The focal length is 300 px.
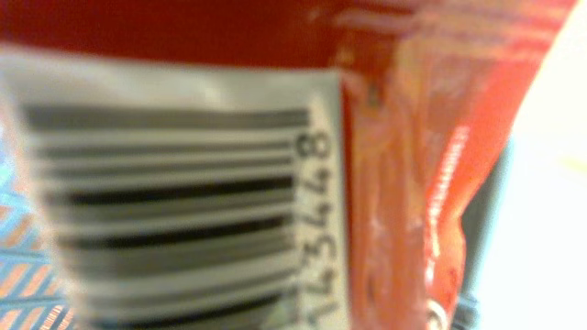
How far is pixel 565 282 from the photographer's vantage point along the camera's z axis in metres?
0.414
